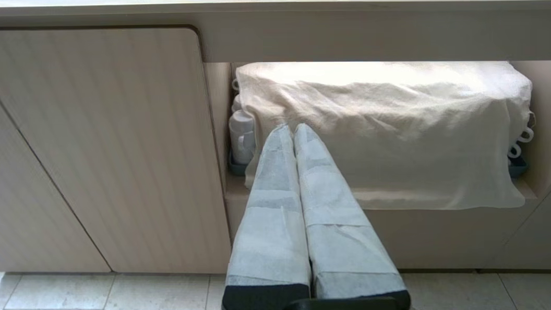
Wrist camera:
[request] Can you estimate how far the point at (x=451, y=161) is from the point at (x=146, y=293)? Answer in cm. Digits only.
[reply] 102.1
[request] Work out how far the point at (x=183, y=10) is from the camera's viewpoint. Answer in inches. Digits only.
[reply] 21.2
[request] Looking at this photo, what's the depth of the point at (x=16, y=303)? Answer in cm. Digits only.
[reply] 109.3
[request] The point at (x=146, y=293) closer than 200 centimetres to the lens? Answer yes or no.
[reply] yes
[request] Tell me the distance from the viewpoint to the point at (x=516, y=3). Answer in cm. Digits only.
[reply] 54.4
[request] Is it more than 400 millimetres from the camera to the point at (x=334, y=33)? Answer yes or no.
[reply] yes
